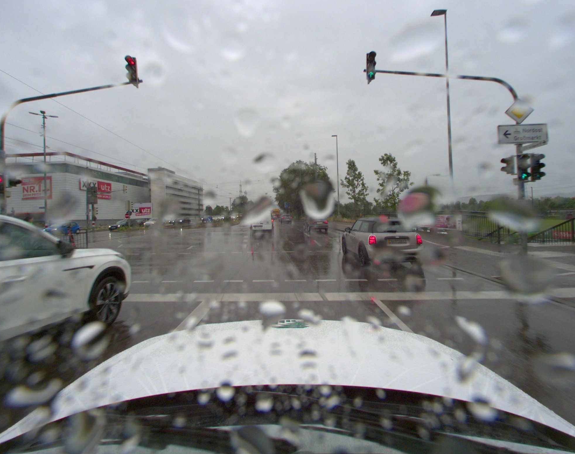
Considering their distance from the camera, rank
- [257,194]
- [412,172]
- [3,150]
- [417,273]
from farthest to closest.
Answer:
[412,172] → [257,194] → [3,150] → [417,273]

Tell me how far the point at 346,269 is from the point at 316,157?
47177mm

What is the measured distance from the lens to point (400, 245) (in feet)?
23.0

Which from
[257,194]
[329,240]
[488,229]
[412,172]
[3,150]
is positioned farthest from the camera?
[412,172]

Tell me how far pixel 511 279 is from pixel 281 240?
11.2 m

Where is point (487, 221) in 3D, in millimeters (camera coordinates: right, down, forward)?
(8878, -261, 12775)

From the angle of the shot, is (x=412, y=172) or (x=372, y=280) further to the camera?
(x=412, y=172)

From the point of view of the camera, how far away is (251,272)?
7546 mm

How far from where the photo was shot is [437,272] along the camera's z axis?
720 cm

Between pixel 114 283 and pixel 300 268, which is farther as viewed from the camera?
pixel 300 268

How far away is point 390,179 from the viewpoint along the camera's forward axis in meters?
26.4

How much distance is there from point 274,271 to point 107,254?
436 cm

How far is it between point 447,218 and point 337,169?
25486mm

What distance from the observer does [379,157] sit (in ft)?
87.7

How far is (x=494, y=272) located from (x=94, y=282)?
8272 millimetres

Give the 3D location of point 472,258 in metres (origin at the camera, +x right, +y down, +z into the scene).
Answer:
(5.91, 0.98, 9.24)

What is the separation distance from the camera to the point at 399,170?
2491 centimetres

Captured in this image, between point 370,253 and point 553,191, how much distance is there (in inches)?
250

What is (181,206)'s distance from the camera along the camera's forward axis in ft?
110

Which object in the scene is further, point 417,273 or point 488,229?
point 488,229

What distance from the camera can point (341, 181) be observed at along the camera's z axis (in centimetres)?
3684

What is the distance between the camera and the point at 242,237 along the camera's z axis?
64.3 feet

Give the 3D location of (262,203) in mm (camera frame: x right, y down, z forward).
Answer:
(-1765, -1633, 19755)
